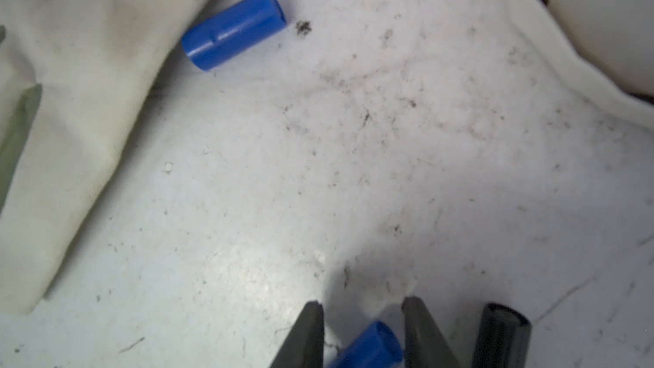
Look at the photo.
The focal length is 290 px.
(1) Asked to hand over the right-hand one of the two as seen in the picture, which would you give, the black pen cap at (500, 352) or the blue pen cap at (361, 365)?
Solution: the black pen cap
(2) If the black pen cap at (500, 352) is tapped gently on its right side as the camera sees it, so it shifts a bit, are the blue pen cap at (361, 365) and the black pen cap at (500, 352) further apart or closer together afterwards?
Solution: closer together
